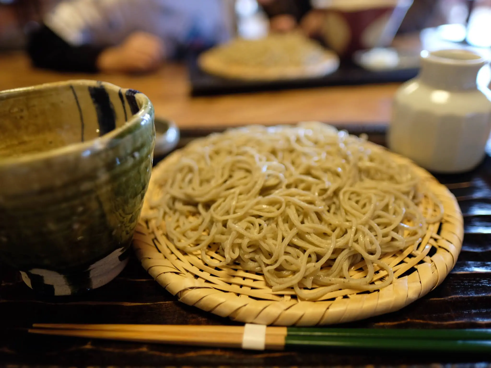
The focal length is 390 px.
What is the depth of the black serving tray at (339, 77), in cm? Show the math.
Opposite edges: (189, 76), (415, 76)
Real size ≈ 34.4 cm
Size in pixels = 415 − 189 = 226 px
Depth = focal length × real size / size in pixels = 390 × 34.4 / 226 = 59.4 cm
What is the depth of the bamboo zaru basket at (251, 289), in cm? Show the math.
Opposite edges: (133, 246), (460, 246)
Real size ≈ 19.2 cm
Size in pixels = 460 − 133 = 327 px
Depth = focal length × real size / size in pixels = 390 × 19.2 / 327 = 22.9 cm
